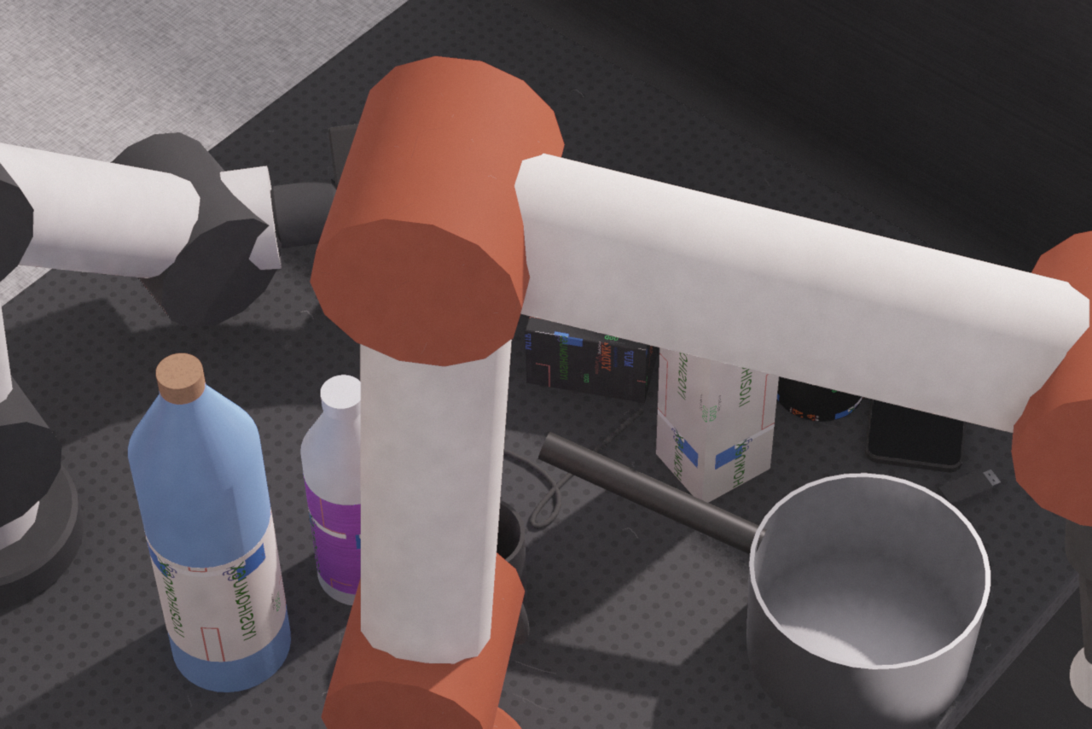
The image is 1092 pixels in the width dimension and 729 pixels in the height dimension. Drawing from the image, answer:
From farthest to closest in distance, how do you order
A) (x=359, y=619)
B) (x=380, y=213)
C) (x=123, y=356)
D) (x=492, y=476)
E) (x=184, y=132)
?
(x=184, y=132), (x=123, y=356), (x=359, y=619), (x=492, y=476), (x=380, y=213)

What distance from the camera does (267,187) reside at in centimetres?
192.0

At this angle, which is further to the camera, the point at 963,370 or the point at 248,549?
the point at 248,549

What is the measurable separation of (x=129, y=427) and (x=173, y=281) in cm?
14.5

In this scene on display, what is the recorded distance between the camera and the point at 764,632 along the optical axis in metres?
1.748

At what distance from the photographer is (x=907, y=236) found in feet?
6.862

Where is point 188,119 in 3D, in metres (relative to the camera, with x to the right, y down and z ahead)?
(-0.461, -0.317, 3.198)

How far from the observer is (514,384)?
1991 mm

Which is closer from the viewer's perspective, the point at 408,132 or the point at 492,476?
the point at 408,132

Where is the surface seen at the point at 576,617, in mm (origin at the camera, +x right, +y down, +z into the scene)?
(23, 188, 1844)

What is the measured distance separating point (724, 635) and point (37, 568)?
1.683 feet

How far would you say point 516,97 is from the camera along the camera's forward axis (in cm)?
127.3

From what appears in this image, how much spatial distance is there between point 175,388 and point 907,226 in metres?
0.784

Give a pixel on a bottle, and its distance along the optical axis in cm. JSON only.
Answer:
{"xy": [210, 532], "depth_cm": 165.8}

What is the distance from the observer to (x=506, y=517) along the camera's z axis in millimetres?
1814

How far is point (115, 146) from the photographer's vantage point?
316.7 cm

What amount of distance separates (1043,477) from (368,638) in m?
0.470

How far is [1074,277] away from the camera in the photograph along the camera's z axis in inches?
50.77
